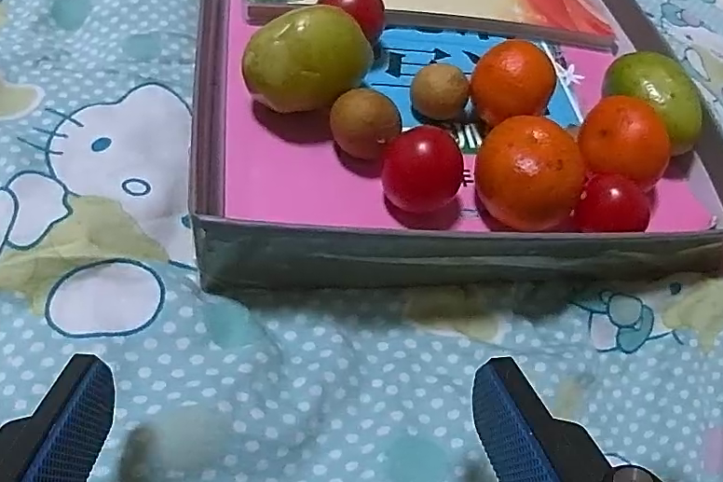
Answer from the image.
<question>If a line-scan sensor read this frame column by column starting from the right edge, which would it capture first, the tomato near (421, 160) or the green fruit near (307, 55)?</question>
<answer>the tomato</answer>
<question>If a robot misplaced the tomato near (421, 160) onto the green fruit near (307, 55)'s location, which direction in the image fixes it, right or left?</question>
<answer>right</answer>
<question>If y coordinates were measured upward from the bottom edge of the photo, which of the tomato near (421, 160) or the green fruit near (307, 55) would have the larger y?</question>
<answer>the green fruit</answer>
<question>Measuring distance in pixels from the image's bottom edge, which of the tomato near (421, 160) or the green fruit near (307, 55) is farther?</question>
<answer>the green fruit</answer>
